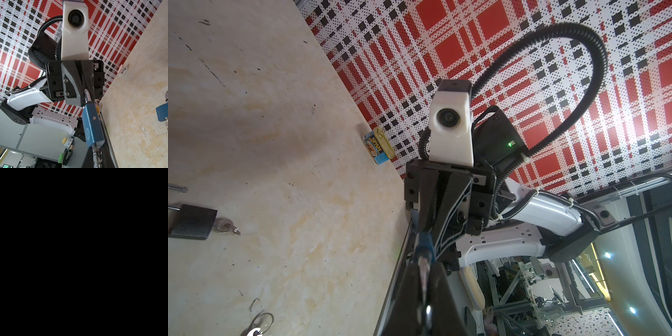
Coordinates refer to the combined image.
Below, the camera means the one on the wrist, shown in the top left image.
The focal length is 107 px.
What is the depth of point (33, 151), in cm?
94.3
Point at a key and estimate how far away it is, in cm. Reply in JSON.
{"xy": [96, 148], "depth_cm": 8.7}
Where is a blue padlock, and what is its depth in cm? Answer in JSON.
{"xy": [92, 125], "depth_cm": 9.4}
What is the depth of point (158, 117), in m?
0.305
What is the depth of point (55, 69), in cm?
17.0
